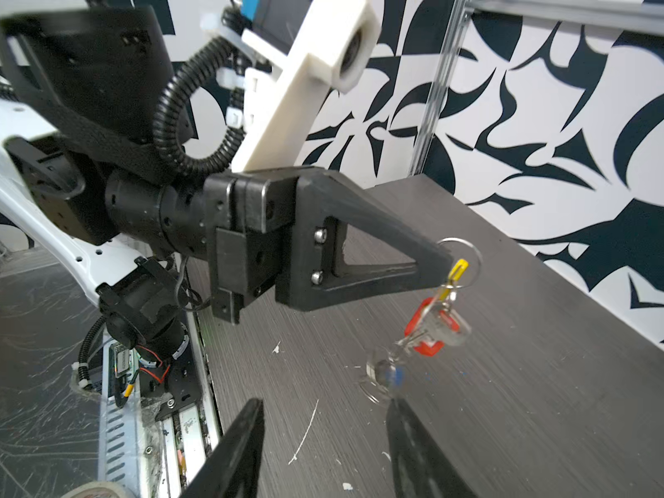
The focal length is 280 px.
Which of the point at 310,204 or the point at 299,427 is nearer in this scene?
the point at 310,204

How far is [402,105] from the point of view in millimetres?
775

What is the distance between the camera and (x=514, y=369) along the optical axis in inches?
17.70

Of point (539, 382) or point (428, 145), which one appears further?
point (428, 145)

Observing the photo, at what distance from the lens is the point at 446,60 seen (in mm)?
735

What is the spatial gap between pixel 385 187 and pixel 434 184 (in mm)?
154

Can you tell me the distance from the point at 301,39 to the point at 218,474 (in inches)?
5.51

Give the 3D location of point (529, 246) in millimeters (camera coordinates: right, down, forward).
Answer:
(483, -5, 691)

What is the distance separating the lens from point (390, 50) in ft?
2.180

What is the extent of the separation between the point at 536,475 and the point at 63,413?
0.601 m

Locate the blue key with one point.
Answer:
(385, 372)

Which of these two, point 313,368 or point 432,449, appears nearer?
point 432,449

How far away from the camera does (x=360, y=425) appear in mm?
373

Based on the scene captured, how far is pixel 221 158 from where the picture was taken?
15.4 cm

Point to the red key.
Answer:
(430, 327)

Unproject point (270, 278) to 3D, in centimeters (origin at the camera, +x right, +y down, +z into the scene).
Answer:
(-3.2, 1.4, 14.4)

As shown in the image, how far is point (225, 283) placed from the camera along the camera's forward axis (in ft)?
0.406

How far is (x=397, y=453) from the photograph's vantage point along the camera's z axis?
8.0 centimetres

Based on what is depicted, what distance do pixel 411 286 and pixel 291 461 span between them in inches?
12.34
